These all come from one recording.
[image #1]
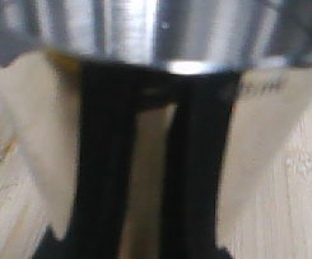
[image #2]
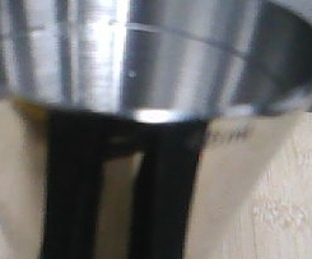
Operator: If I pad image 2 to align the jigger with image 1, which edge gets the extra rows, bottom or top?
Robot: bottom
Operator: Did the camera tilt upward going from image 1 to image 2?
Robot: yes
